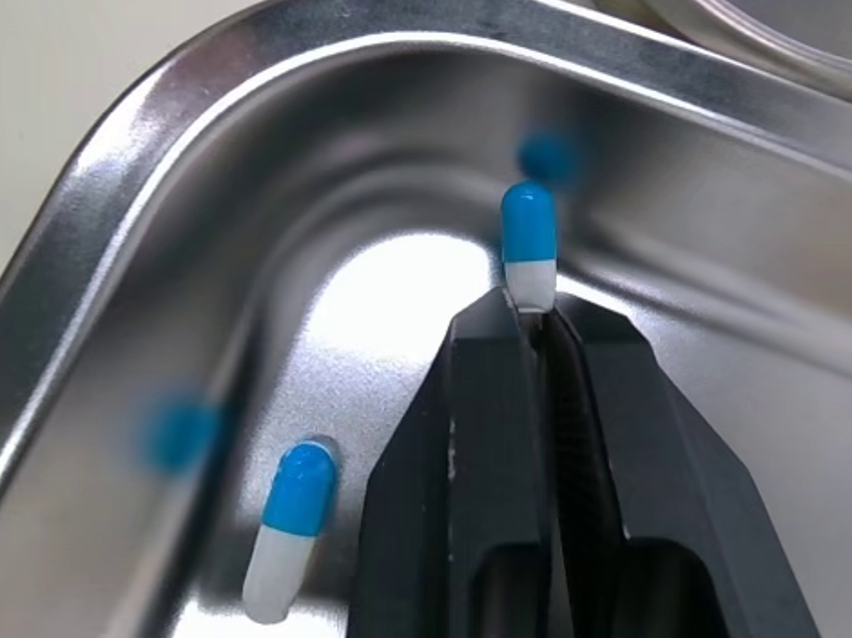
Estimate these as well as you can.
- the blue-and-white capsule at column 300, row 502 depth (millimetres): 96
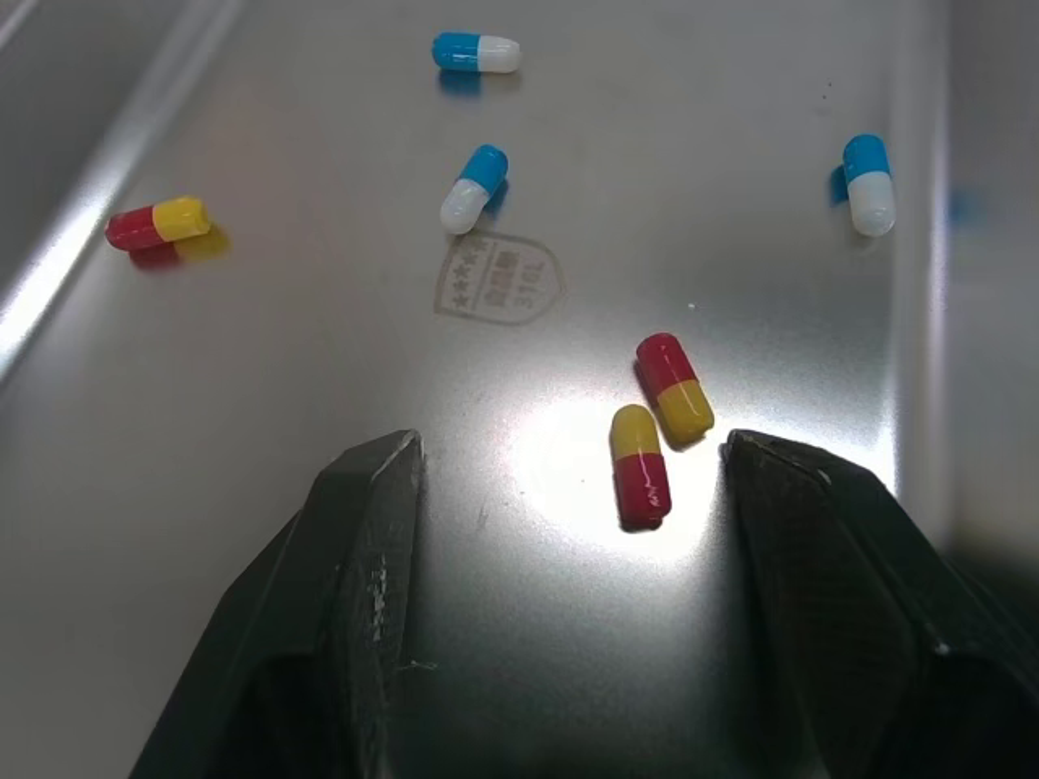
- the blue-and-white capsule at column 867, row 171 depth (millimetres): 116
